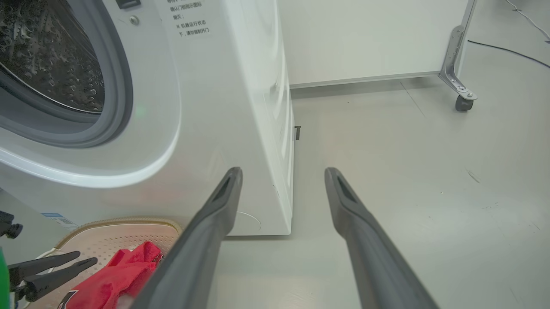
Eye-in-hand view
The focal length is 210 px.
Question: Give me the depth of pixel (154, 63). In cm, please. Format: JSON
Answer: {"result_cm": 21.6}

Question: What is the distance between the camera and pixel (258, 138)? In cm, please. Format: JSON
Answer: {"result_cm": 25.8}

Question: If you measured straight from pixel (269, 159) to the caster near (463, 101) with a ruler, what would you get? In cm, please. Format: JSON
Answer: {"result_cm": 71.6}

